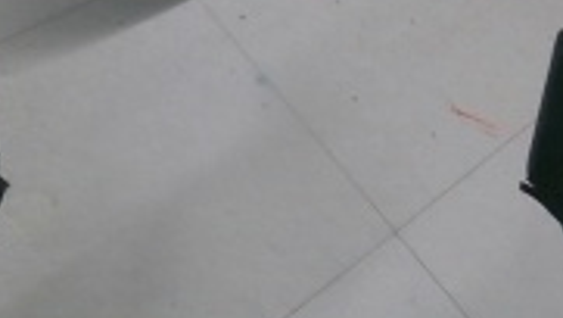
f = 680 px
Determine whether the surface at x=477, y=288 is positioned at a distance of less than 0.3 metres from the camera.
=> Yes
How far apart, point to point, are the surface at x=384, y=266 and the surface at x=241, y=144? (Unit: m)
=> Approx. 0.044 metres
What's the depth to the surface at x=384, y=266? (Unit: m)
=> Approx. 0.159 metres
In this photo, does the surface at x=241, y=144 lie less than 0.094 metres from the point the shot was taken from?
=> No
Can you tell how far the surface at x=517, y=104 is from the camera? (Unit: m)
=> Approx. 0.190 metres
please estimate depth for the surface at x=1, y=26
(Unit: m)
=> Approx. 0.163 metres
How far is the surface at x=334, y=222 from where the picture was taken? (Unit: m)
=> Approx. 0.161 metres
